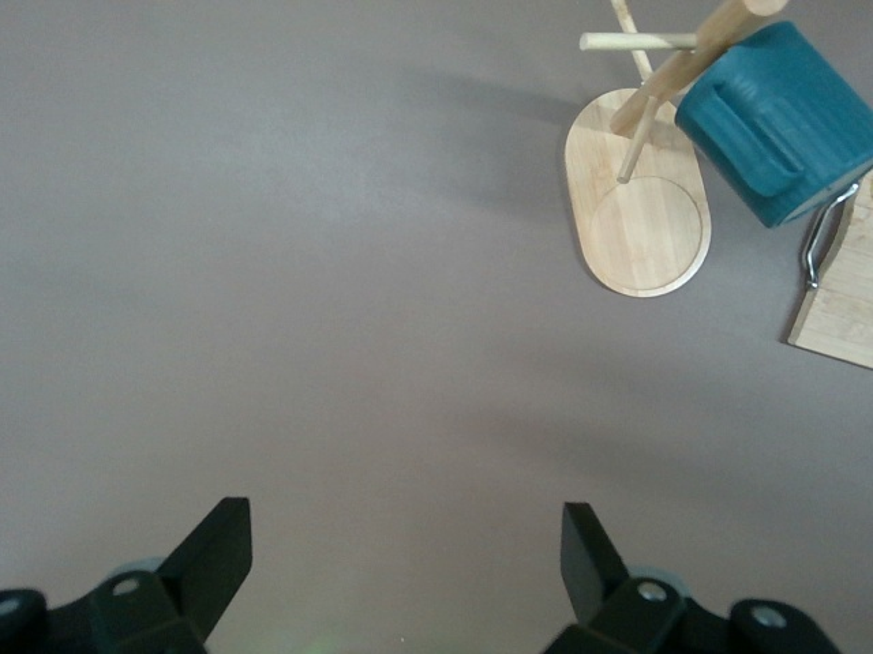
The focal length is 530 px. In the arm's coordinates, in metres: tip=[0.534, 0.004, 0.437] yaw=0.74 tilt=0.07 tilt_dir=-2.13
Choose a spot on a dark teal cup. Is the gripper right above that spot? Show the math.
Dark teal cup: at (774, 116)
Going straight down, the gripper lands at: (458, 345)
Error right in the picture ≈ 0.187 m
Error up in the picture ≈ 0.164 m
Picture right, in the arm's axes = (cos(yaw), sin(yaw)) = (cos(0.74), sin(0.74)) = (0.738, 0.674)
Picture up, in the arm's axes = (-sin(yaw), cos(yaw)) = (-0.674, 0.738)
Move = error right × picture right + error up × picture up = 0.187 × (0.738, 0.674) + 0.164 × (-0.674, 0.738) = (0.027, 0.247) m
New position = tip + move = (0.534, 0.004) + (0.027, 0.247) = (0.561, 0.251) m
Distance to move = √(0.027² + 0.247²) = 0.248 m
Lined up (within 0.02 m)? 0.248 ≥ 0.02, so no
